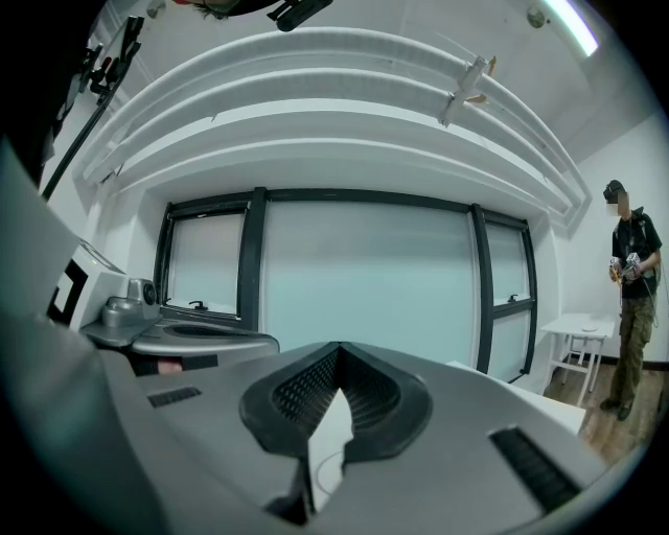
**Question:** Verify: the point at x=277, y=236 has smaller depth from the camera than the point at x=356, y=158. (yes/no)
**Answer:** No

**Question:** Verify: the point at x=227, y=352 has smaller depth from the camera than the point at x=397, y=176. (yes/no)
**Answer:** Yes

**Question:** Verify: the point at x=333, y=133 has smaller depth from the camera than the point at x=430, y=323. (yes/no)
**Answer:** Yes

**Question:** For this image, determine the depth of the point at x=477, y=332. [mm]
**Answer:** About 971mm

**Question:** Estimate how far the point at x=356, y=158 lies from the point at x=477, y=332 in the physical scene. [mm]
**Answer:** About 1527mm

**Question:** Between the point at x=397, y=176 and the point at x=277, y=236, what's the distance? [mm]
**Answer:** About 859mm

